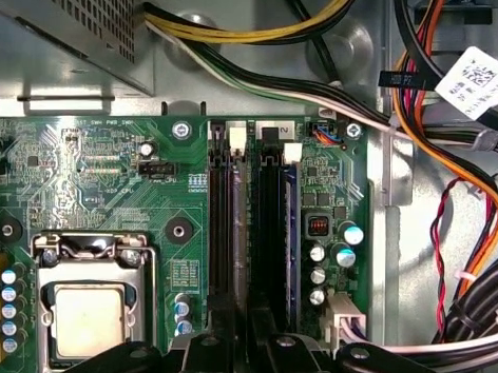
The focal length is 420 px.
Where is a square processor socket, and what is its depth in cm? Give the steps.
Location: (88, 311)
Opposite edges: (53, 321), (123, 321)
Size in pixels = 123 − 53 = 70 px
Real size ≈ 3.0 cm
Depth = focal length × real size ÷ size in pixels = 420 × 3.0 ÷ 70 = 18.0 cm
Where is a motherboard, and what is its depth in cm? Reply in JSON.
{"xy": [45, 242], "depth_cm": 17.8}
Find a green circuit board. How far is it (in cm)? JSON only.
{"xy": [62, 174], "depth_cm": 18.0}
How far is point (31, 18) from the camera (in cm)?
6.9
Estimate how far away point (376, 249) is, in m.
0.18
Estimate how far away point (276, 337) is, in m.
0.11
